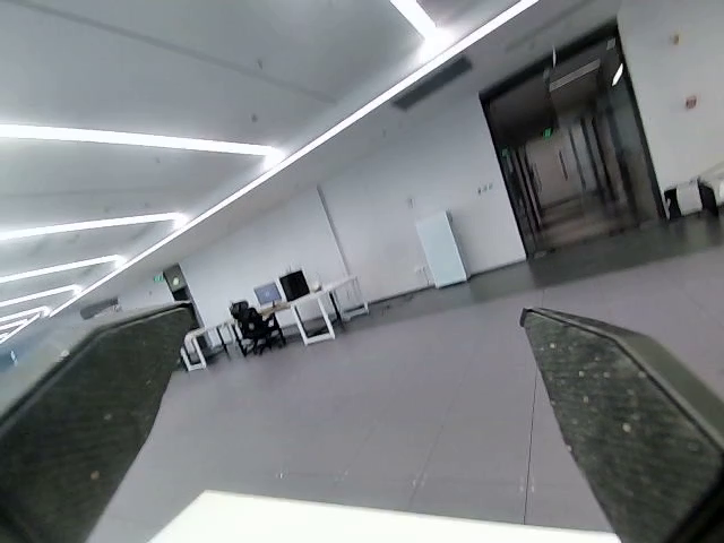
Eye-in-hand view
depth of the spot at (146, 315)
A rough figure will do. The spot at (146, 315) sits about 77 mm away.
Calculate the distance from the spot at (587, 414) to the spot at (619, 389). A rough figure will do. Best guess: 11 mm.
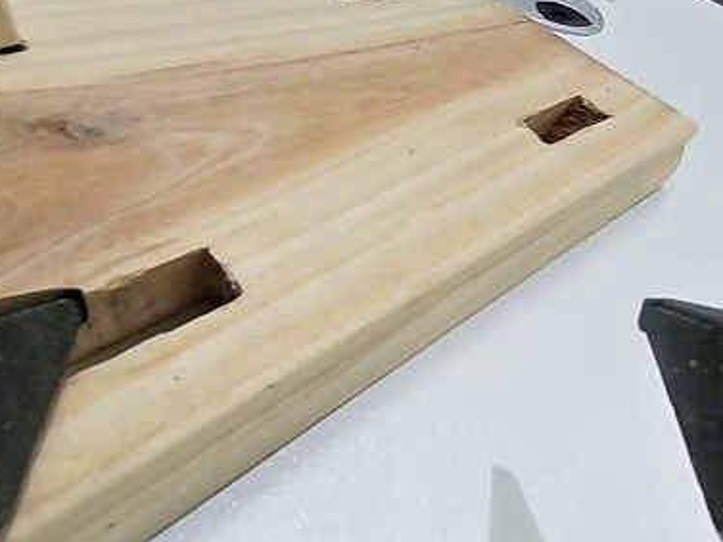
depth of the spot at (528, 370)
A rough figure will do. The spot at (528, 370) sits about 143 mm away.
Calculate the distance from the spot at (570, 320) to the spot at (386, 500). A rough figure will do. Best guess: 74 mm.
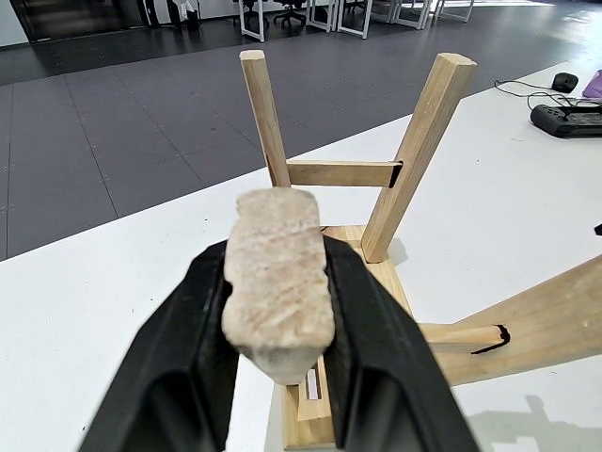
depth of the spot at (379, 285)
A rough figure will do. The spot at (379, 285) sits about 64 mm away.
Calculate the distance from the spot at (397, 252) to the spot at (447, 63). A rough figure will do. Best guess: 228 mm.
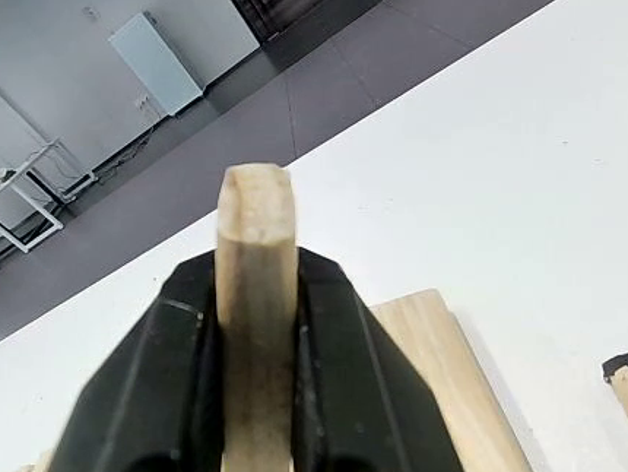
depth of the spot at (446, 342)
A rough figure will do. The spot at (446, 342) sits about 179 mm away.
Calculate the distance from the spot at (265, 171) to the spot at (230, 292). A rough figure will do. Best guess: 23 mm.
